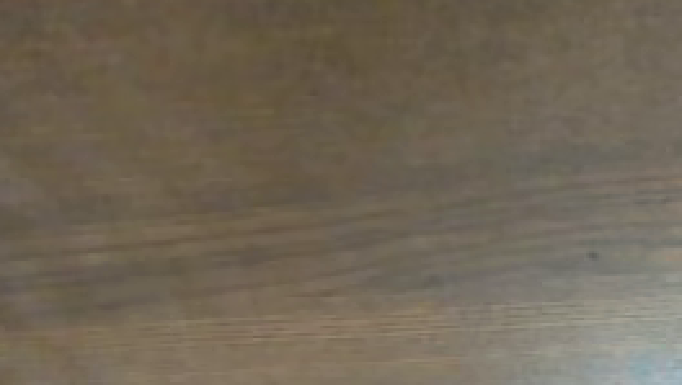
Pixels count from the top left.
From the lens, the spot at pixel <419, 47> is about 0.305 metres away.
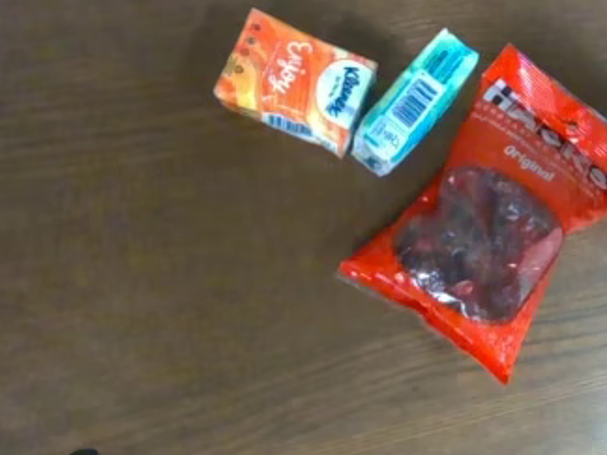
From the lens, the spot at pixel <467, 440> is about 0.344 metres away.
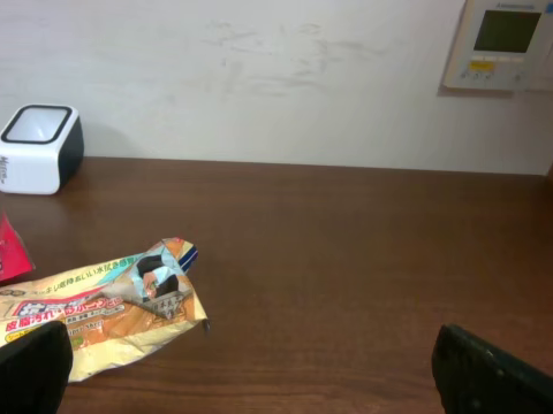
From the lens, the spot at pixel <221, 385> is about 0.265 metres away.
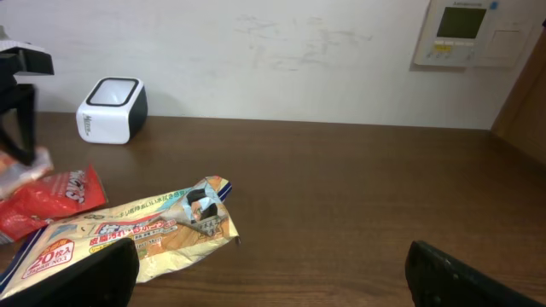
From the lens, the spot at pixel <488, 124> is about 0.646 metres away.
